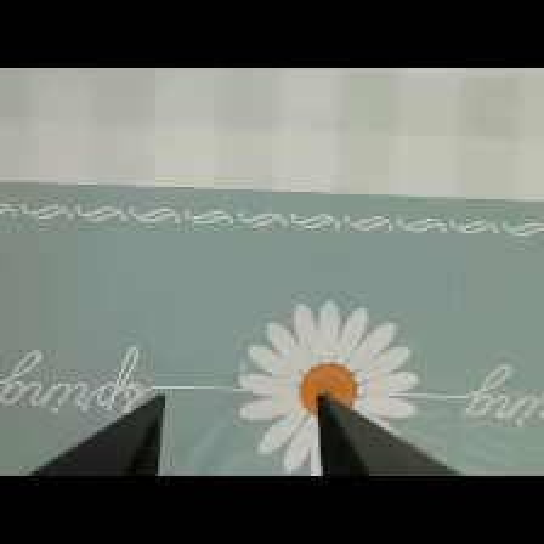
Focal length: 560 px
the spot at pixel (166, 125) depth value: 36 centimetres
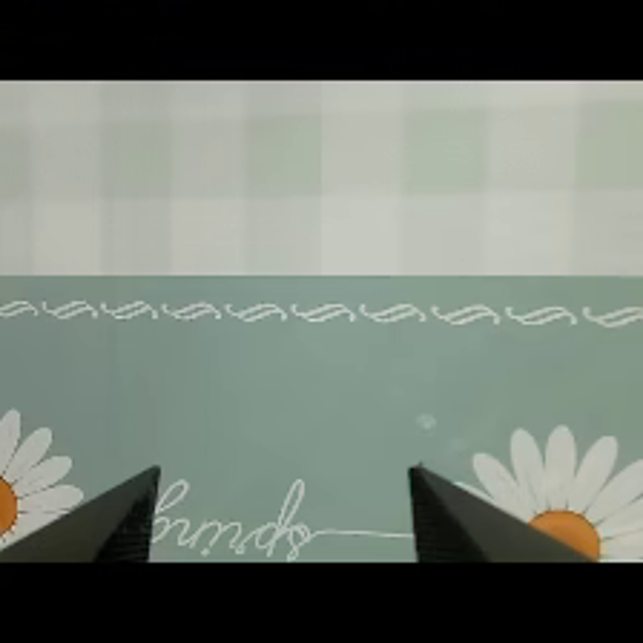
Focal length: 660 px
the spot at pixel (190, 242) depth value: 34 centimetres
